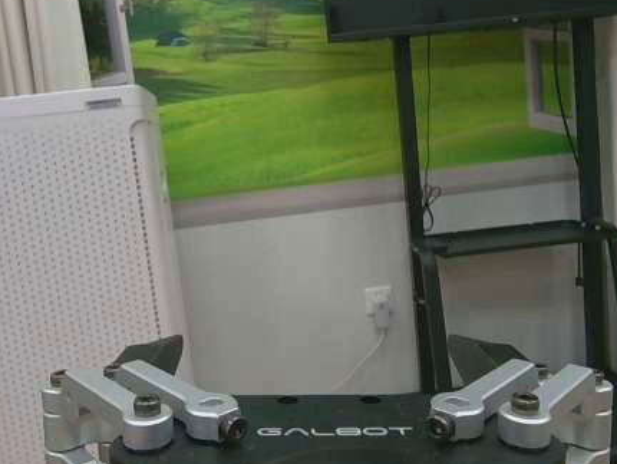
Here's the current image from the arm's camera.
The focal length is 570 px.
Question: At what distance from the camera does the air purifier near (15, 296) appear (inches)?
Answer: 45.0

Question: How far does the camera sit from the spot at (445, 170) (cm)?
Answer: 176.4

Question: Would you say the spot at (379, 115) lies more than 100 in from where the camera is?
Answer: no

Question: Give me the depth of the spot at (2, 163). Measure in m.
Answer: 1.099

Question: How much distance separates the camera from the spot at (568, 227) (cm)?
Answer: 164.3

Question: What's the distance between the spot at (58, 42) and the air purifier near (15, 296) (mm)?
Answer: 687

